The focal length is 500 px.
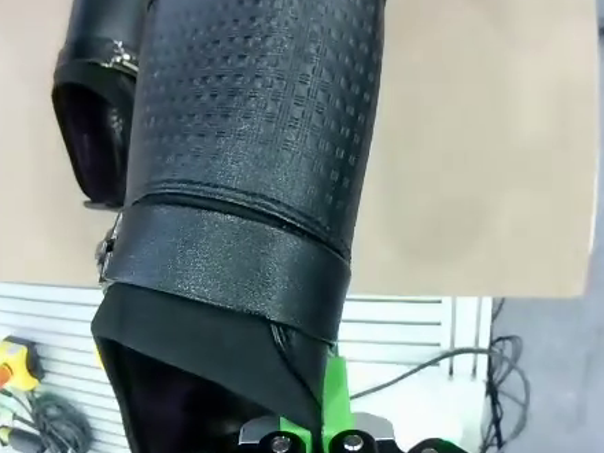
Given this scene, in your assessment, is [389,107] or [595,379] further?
[595,379]

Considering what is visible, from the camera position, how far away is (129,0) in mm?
367

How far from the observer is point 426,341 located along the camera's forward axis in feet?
1.955

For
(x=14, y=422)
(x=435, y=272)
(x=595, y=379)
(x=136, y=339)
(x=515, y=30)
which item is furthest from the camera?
(x=595, y=379)

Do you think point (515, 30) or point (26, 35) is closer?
point (515, 30)

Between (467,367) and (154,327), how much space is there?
0.565 metres

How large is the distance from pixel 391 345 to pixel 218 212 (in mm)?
541

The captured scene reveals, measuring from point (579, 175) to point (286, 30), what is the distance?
1.105ft

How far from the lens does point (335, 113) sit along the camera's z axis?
0.119 metres

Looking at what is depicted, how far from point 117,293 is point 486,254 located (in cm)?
35.7

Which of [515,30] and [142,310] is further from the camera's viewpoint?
[515,30]

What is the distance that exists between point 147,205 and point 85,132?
0.986ft

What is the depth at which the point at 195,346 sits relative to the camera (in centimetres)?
10.4

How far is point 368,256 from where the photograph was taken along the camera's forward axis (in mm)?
435

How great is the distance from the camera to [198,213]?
109 millimetres

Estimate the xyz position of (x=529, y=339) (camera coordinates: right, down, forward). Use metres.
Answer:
(0.661, 0.326, 1.325)

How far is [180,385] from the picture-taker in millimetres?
126

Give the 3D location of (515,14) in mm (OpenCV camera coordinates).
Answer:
(162, -164, 335)

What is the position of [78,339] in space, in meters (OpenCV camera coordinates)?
(-0.375, 0.187, 0.767)

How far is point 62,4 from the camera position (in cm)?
42.3

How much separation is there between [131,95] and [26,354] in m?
0.642

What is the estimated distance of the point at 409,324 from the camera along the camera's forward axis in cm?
59.5

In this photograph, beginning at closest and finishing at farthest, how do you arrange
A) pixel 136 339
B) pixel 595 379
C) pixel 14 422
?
1. pixel 136 339
2. pixel 14 422
3. pixel 595 379
